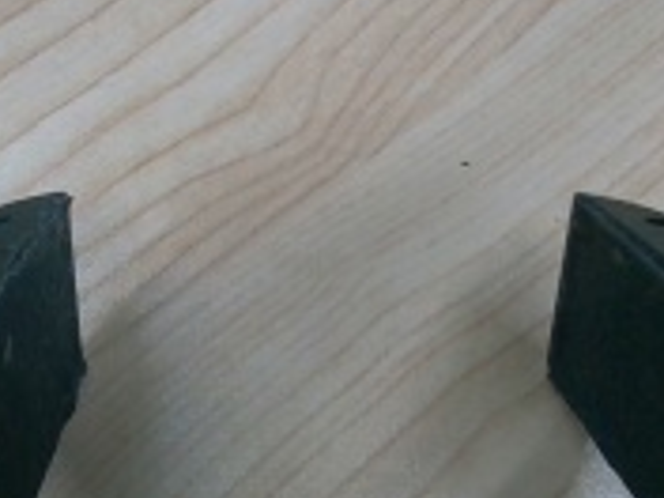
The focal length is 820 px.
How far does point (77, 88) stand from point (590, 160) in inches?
3.08

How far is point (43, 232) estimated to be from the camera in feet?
0.270

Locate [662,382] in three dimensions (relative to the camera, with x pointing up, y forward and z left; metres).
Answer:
(-0.012, 0.075, -0.029)

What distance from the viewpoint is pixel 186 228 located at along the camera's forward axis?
115mm

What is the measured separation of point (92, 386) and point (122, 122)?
41 millimetres

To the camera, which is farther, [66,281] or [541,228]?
[541,228]

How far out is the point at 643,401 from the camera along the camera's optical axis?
78mm

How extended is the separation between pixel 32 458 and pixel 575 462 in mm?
65

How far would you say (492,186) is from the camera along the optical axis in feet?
0.400

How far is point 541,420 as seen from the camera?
10.6 centimetres

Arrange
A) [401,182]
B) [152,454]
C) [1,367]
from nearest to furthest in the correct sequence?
1. [1,367]
2. [152,454]
3. [401,182]

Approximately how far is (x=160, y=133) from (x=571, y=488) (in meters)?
0.075

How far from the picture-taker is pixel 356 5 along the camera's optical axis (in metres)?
0.136

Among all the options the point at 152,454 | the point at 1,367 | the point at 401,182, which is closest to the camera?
the point at 1,367

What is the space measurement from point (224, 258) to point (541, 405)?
0.046 meters

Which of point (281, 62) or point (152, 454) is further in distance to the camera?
point (281, 62)

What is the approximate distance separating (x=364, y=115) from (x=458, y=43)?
0.069ft

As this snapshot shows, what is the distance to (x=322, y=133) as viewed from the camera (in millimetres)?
124

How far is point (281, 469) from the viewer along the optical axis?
0.328 feet

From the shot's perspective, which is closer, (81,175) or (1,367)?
(1,367)

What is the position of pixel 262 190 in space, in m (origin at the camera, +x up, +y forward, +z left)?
(0.008, 0.119, 0.010)

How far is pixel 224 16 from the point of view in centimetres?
13.3

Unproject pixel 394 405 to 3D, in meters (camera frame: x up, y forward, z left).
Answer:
(-0.020, 0.105, -0.008)
